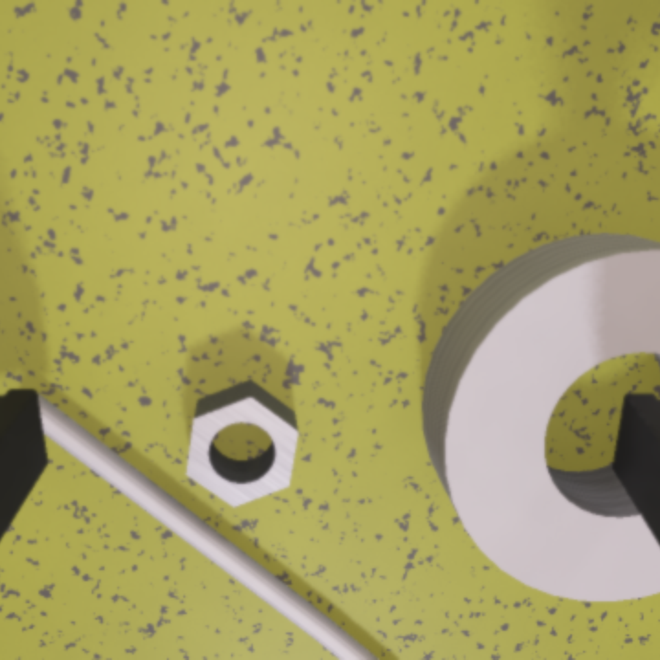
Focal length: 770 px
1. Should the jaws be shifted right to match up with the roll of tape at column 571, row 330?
yes
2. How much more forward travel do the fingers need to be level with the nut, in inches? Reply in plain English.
About 0.4 inches along the axis.
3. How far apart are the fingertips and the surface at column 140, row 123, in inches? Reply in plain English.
2.5 inches.
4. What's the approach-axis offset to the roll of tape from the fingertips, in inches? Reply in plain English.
0.2 inches along the approach axis.
